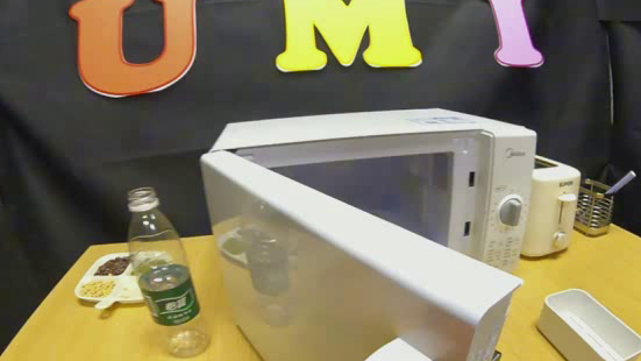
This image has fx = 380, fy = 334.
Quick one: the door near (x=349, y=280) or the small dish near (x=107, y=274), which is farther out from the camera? The small dish.
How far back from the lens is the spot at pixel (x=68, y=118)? 65.9 centimeters.
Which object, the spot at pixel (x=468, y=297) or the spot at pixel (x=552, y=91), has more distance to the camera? The spot at pixel (x=552, y=91).
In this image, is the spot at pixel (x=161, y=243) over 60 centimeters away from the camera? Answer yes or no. No.
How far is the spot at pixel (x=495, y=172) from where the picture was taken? 42.0 centimeters.
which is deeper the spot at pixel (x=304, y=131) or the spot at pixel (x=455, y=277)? The spot at pixel (x=304, y=131).
